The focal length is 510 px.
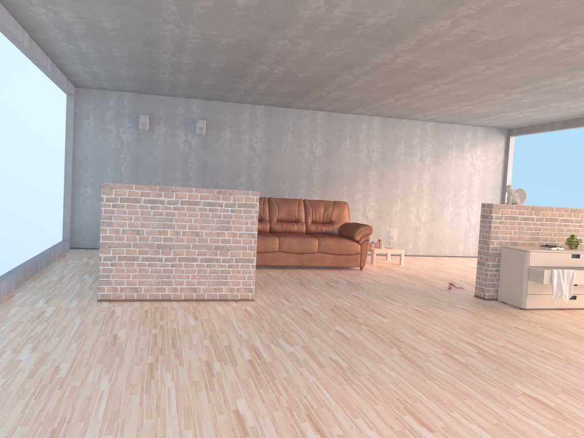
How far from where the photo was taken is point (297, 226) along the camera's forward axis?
24.7 feet

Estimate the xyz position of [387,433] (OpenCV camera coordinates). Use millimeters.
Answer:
(434, 975, 2297)

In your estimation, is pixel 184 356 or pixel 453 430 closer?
pixel 453 430

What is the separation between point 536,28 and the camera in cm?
401

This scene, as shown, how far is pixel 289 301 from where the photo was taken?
16.1ft

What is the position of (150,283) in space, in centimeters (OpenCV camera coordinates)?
(-129, 59, 461)

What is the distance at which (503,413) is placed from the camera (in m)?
2.59

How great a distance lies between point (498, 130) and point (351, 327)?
6.96m

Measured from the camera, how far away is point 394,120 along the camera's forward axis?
9044 mm

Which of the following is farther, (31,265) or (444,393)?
(31,265)

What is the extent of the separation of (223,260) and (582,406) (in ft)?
10.1

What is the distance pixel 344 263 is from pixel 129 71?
381 cm

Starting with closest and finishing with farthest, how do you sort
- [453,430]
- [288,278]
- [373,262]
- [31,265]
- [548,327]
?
[453,430], [548,327], [31,265], [288,278], [373,262]

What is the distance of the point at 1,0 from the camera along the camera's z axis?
4.05 metres

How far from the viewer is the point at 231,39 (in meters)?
4.77

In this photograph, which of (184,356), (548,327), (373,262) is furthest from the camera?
(373,262)

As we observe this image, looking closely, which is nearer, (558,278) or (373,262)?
(558,278)

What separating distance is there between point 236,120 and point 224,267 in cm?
414

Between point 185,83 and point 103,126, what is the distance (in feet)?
5.75

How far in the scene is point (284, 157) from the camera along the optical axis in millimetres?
8584

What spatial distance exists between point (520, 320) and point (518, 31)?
2.54 m

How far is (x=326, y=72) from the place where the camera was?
588 centimetres

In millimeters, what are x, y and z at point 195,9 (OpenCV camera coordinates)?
(-764, -1662, 4022)
